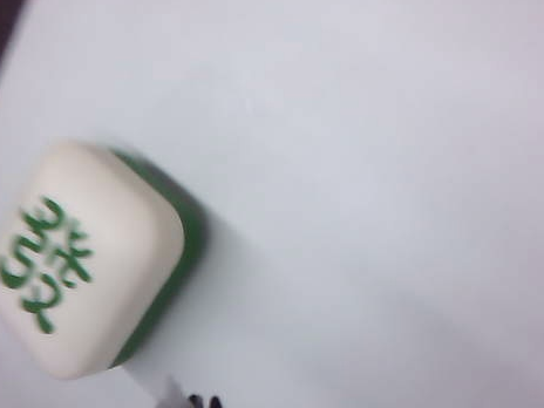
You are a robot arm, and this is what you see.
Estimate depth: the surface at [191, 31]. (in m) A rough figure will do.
0.29 metres.
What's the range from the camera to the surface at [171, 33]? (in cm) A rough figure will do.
30 centimetres.
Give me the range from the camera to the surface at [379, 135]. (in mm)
252 millimetres.
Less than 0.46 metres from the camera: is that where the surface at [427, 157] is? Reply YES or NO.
YES.
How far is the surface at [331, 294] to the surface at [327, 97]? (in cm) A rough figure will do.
10 centimetres.
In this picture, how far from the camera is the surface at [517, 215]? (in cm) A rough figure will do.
23 centimetres.
